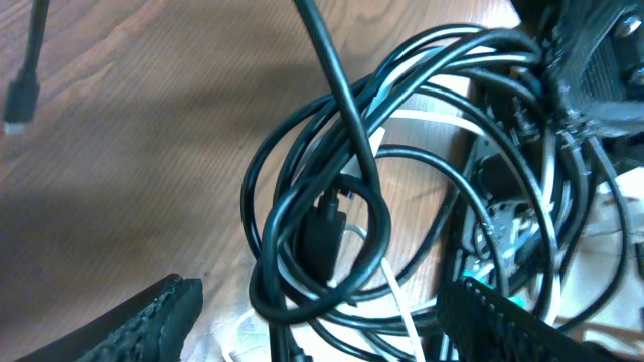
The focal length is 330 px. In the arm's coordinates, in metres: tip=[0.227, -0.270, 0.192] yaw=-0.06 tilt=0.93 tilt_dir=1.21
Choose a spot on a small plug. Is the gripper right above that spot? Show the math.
Small plug: pixel (20, 106)
Spot straight below the gripper: (231, 312)
Gap right in the image: about -0.180 m
Gap up in the image: about 0.146 m
Image right, in the arm's axes = (cos(yaw), sin(yaw)) = (cos(-0.06), sin(-0.06)) = (0.998, -0.060)
Image up, in the arm's axes = (-sin(yaw), cos(yaw)) = (0.060, 0.998)
Move = gap right * image right + gap up * image up = -0.180 * (0.998, -0.060) + 0.146 * (0.060, 0.998) = (-0.171, 0.157) m
New position = tip + move = (0.227, -0.270) + (-0.171, 0.157) = (0.056, -0.113) m
Length of the move = sqrt((-0.171)^2 + 0.157^2) = 0.232 m
Lined up (within 0.02 m)? 0.232 >= 0.02, so no
